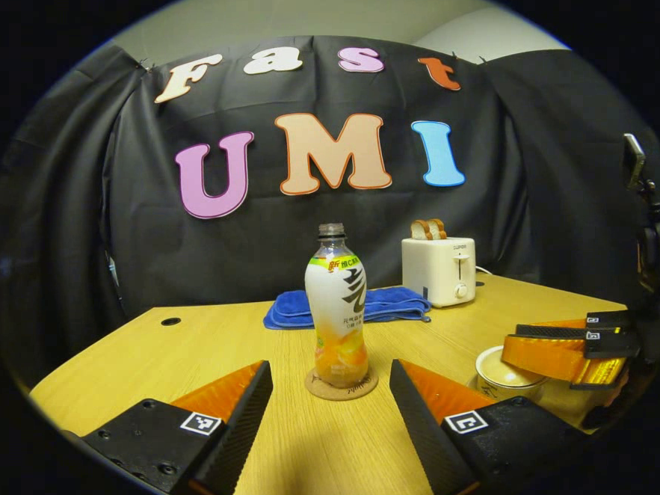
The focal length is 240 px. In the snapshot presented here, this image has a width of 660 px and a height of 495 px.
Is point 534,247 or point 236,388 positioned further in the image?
point 534,247

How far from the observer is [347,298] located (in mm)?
215

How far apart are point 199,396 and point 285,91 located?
3.113 ft

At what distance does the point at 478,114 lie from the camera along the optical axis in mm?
738

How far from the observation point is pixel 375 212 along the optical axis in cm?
76.5

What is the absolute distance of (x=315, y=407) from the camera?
0.20 metres

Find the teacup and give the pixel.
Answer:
(505, 373)

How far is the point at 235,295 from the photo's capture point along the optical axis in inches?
28.04

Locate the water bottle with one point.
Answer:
(337, 316)

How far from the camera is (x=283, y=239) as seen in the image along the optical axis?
2.396 ft

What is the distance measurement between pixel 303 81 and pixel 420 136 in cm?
49.5

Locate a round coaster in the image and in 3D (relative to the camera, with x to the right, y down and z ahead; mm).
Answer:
(341, 387), at (13, 182, 230)

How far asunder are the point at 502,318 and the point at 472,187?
60.3 cm

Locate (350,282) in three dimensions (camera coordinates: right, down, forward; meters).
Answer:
(0.018, 0.036, 0.214)

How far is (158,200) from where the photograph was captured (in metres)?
0.65

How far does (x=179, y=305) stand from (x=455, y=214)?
1.02m

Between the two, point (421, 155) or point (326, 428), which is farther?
point (421, 155)

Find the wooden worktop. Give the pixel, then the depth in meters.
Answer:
[204, 346], 0.359 meters

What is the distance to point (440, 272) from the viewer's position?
0.48 metres

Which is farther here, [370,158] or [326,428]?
[370,158]

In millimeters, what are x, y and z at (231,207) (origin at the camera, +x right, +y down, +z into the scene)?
(-308, -145, 695)
